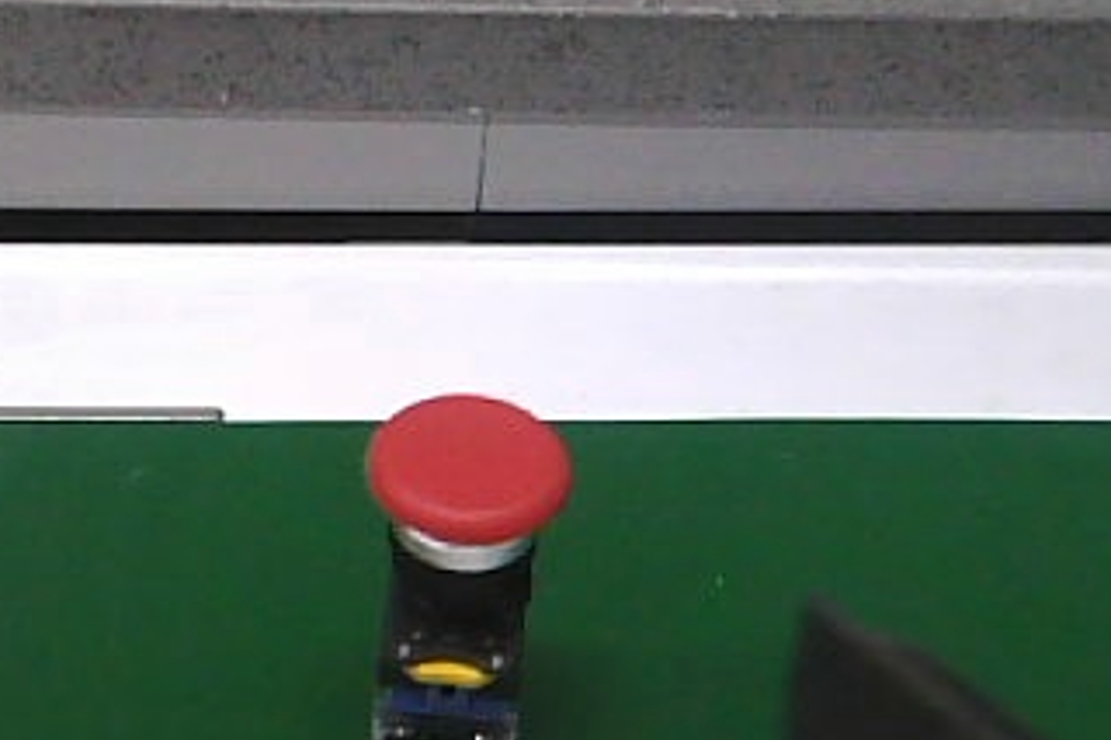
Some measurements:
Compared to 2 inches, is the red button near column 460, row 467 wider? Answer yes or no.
no
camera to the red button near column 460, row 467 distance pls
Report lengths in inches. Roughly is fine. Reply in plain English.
Roughly 13 inches from the viewpoint.
